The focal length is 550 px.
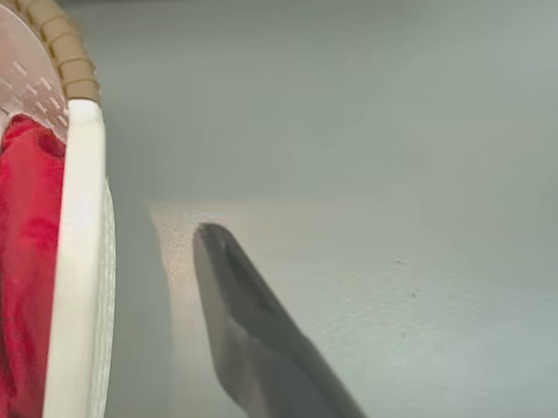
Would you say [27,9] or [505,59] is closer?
[27,9]

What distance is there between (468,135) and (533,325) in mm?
85

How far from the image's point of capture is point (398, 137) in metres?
0.278

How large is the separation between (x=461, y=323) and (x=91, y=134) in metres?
0.190

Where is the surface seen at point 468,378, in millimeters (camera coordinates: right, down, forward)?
(74, 69, 258)

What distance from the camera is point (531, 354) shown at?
0.263m

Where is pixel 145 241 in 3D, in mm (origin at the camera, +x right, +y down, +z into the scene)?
(-62, 16, 254)

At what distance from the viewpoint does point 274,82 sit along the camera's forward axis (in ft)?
0.917

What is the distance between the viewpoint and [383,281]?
263 mm

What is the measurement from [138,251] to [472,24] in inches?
7.62

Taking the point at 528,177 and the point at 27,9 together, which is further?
the point at 528,177

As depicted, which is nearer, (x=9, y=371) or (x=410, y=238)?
(x=9, y=371)

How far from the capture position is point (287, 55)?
0.283 meters

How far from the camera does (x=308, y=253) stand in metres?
0.263

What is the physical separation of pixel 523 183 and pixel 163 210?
0.159m

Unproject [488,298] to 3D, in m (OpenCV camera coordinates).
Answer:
(0.084, 0.037, 0.266)

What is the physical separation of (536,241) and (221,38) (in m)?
0.168

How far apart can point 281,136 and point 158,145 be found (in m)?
0.060

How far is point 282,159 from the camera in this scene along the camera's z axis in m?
0.271

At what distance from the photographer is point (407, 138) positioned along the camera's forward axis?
27.9 centimetres

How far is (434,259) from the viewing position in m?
0.268
